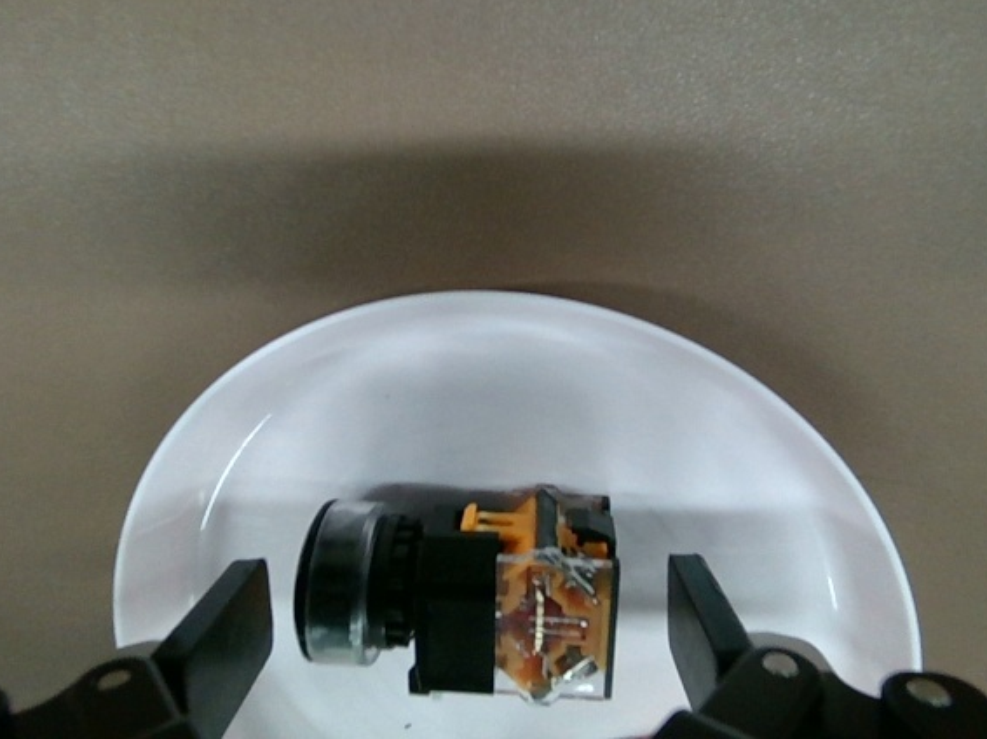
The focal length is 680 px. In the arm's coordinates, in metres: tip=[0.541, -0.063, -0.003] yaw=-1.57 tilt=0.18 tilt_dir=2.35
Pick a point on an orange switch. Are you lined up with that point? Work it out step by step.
Orange switch: at (475, 609)
Where the gripper would land: (468, 568)
Offset right in the image: about 0.004 m
Offset up in the image: about 0.002 m
Image right, in the arm's axes = (cos(yaw), sin(yaw)) = (cos(-1.57), sin(-1.57)) = (0.001, -1.000)
Image up, in the arm's axes = (-sin(yaw), cos(yaw)) = (1.000, 0.001)
Move = offset right * image right + offset up * image up = 0.004 * (0.001, -1.000) + 0.002 * (1.000, 0.001) = (0.002, -0.004) m
Goal = tip + move = (0.541, -0.063) + (0.002, -0.004) = (0.543, -0.067) m
Distance to move = sqrt(0.002^2 + (-0.004)^2) = 0.004 m
Lined up (within 0.02 m)? 0.004 < 0.02, so yes
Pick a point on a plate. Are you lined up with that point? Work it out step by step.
Plate: at (510, 373)
Where the gripper would land: (468, 568)
Offset right in the image: about 0.010 m
Offset up in the image: about 0.048 m
Image right, in the arm's axes = (cos(yaw), sin(yaw)) = (cos(-1.57), sin(-1.57)) = (0.001, -1.000)
Image up, in the arm's axes = (-sin(yaw), cos(yaw)) = (1.000, 0.001)
Move = offset right * image right + offset up * image up = 0.010 * (0.001, -1.000) + 0.048 * (1.000, 0.001) = (0.048, -0.010) m
Goal = tip + move = (0.541, -0.063) + (0.048, -0.010) = (0.589, -0.073) m
Distance to move = sqrt(0.048^2 + (-0.010)^2) = 0.049 m
Lined up (within 0.02 m)? 0.049 >= 0.02, so no
